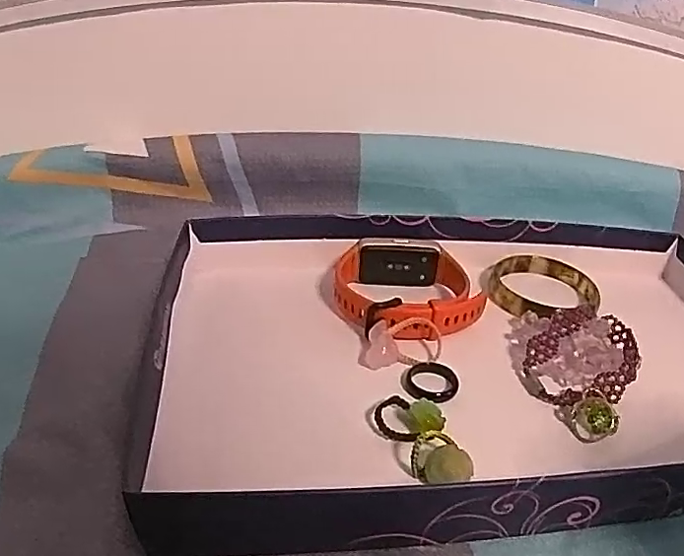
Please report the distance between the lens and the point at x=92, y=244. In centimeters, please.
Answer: 34.9 centimeters
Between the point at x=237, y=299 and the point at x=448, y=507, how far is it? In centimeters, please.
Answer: 16.5 centimeters
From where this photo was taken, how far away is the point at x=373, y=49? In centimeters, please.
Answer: 38.7 centimeters
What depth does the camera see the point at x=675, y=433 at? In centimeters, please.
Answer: 22.9 centimeters
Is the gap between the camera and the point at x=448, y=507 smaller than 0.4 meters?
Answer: yep
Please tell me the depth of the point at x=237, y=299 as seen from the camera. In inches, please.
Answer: 11.7 inches
